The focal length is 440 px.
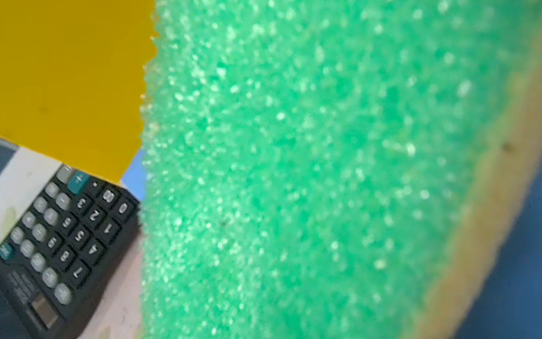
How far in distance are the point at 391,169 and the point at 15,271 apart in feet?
1.243

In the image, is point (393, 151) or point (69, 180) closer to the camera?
point (393, 151)

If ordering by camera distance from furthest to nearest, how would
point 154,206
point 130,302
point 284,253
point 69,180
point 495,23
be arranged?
point 69,180
point 130,302
point 154,206
point 284,253
point 495,23

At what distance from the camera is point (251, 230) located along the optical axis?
8.7 centimetres

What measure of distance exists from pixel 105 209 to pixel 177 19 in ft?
0.910

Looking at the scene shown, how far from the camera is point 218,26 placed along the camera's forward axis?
0.089 metres

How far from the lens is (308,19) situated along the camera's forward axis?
0.223ft

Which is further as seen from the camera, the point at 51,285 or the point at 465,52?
the point at 51,285

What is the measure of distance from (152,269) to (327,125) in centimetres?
6.8

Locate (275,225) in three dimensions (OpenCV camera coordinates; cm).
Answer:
(0.1, 0.9, 8.2)

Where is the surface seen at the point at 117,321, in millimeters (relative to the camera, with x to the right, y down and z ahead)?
(-108, 101, 332)

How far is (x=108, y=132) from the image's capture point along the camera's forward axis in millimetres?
145

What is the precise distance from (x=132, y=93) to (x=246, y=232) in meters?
0.076

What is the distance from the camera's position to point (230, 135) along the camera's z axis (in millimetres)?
90

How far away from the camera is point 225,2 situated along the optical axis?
0.281 feet

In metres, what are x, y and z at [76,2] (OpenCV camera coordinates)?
(-0.052, -0.043, 0.123)

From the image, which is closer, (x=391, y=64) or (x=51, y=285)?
(x=391, y=64)

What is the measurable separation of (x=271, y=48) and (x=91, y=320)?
1.061 ft

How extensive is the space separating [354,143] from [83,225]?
1.080 ft

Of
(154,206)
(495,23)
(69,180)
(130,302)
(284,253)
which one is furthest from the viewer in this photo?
(69,180)

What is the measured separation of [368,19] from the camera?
0.059 m

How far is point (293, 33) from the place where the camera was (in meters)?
0.071

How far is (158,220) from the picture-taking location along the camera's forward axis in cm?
11.2
